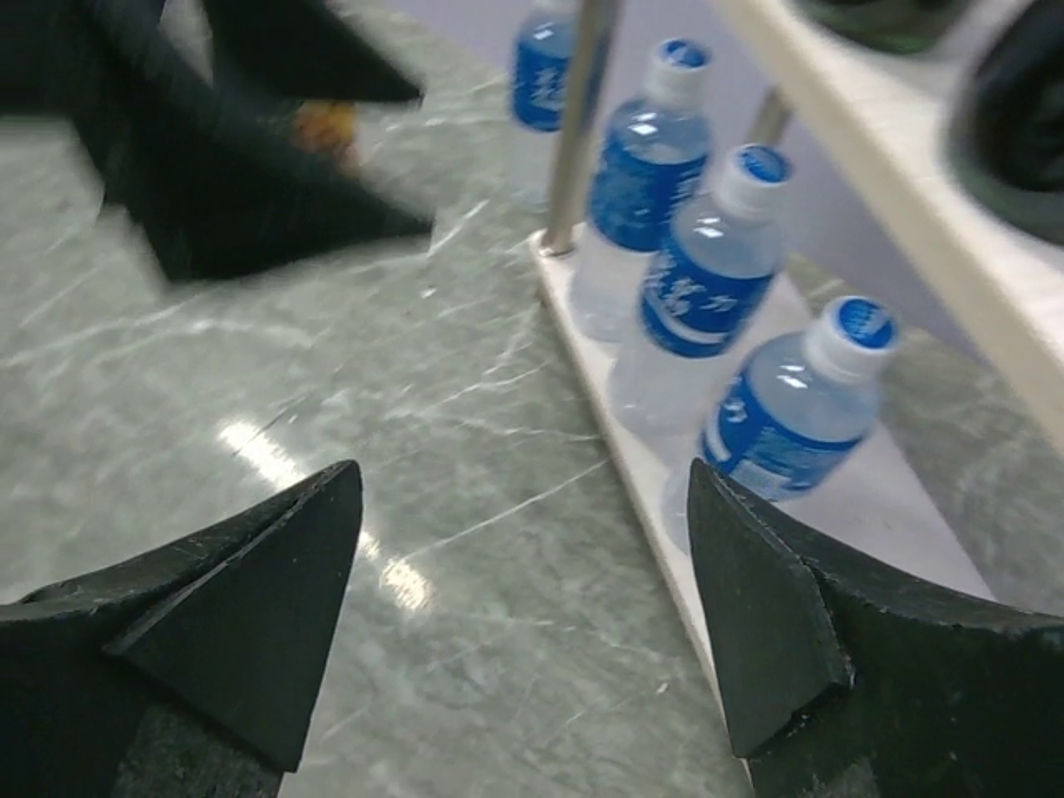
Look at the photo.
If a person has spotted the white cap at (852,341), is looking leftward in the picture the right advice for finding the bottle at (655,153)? Yes
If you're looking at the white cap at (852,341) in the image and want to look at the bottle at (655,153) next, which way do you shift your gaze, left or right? Left
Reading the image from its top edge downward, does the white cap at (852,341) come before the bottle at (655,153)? No
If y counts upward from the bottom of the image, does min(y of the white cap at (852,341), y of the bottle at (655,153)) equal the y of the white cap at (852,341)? Yes
